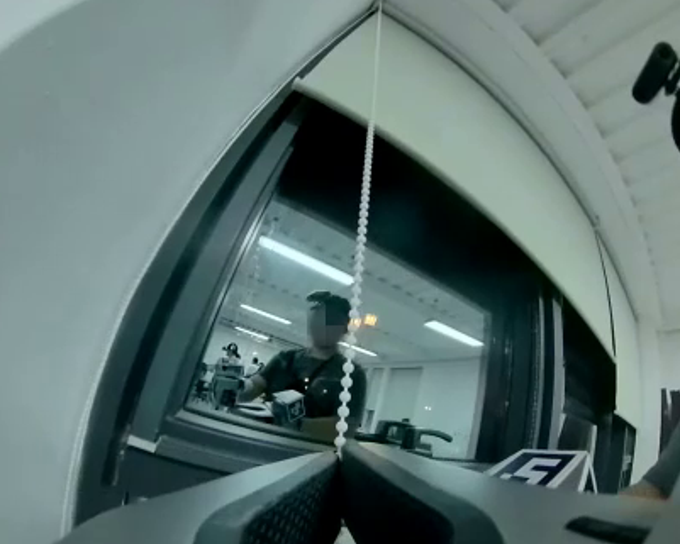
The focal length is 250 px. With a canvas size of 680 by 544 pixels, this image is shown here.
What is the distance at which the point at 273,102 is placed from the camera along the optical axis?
0.386 metres

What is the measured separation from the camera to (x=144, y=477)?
187mm

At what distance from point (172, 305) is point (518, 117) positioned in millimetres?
1421

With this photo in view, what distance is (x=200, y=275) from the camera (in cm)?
28.6

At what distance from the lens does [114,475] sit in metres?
0.172

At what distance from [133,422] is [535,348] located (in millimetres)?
909

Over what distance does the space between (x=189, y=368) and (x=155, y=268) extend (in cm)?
12.6

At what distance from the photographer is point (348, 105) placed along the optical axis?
418 mm

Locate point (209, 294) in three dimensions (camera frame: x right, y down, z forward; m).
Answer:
(-0.154, 0.022, 0.283)

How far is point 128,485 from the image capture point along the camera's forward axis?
0.175 m

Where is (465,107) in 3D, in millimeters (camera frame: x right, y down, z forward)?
(364, -500, 684)

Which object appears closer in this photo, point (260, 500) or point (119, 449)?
point (260, 500)

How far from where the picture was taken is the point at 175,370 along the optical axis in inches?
9.29

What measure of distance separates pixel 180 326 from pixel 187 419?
11.7cm

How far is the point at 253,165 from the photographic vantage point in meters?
0.372

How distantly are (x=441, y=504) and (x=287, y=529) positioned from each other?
46mm

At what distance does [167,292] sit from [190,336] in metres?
0.056

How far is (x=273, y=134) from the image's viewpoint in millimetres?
410

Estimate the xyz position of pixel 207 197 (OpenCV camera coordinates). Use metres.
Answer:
(-0.159, -0.096, 0.295)
